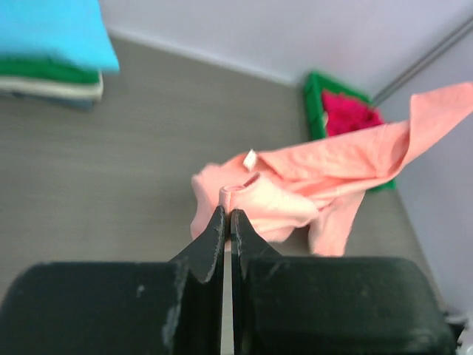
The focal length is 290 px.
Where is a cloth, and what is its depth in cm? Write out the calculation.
Pixel: (46, 69)
Edge pixels: (48, 79), (50, 59)
Span in the image = sqrt((50 - 48)^2 + (79 - 59)^2) = 20 px
Real span ≈ 3.3 cm
Depth = focal length * real span / span in the image = 290 * 3.3 / 20 = 47.9 cm
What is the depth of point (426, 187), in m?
0.891
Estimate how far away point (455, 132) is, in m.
0.834
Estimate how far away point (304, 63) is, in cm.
87.4
